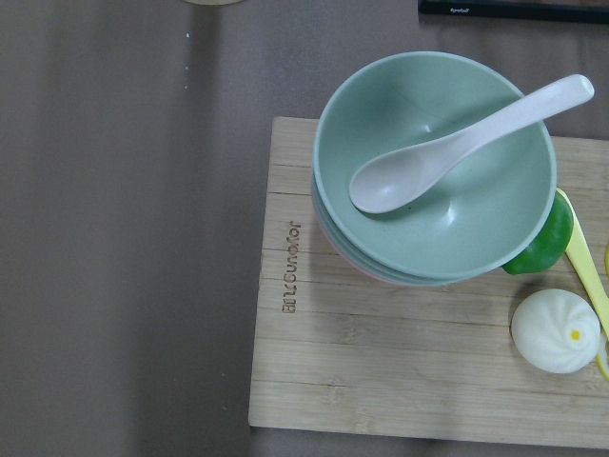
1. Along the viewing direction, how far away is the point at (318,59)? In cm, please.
Approximately 37.9 centimeters.
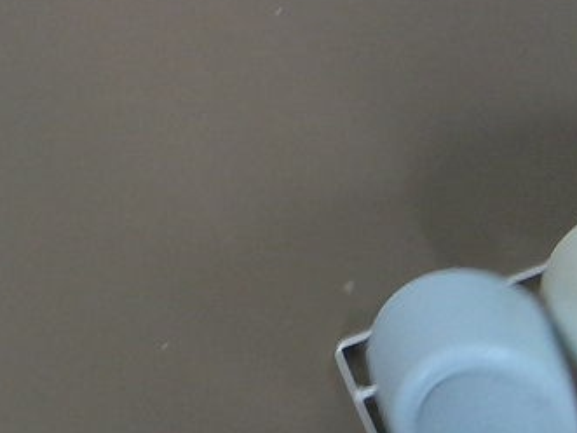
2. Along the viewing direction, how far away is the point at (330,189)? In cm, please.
Approximately 42.7 centimeters.
